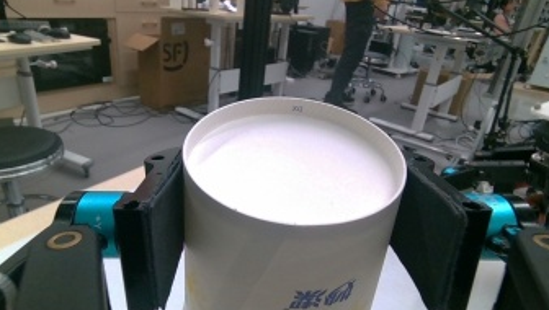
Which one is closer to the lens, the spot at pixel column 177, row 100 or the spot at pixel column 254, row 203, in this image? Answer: spot at pixel column 254, row 203
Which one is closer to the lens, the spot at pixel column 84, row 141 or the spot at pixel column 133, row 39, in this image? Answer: spot at pixel column 84, row 141
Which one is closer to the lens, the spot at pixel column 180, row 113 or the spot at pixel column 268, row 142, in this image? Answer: spot at pixel column 268, row 142
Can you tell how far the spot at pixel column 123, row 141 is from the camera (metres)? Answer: 2.04
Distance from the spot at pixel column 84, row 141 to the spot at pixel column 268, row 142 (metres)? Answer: 2.20
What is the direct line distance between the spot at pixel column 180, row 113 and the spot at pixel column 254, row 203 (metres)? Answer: 2.57
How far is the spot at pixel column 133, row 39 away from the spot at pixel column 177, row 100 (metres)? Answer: 0.51
